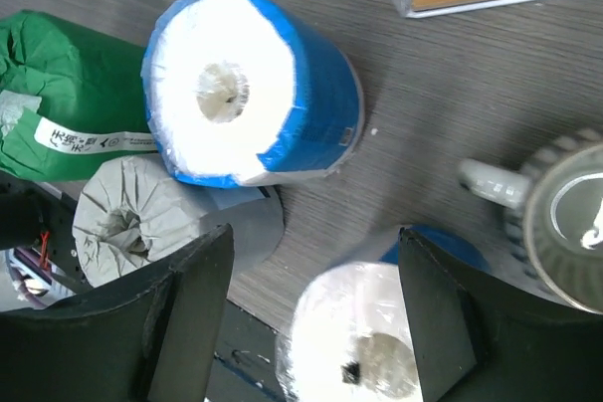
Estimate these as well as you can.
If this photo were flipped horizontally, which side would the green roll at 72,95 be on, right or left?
Right.
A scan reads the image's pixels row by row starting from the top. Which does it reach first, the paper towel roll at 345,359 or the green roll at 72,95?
The green roll.
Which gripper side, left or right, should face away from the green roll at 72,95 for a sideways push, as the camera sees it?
Right.
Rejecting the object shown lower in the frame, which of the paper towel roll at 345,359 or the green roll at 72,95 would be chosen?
The green roll.
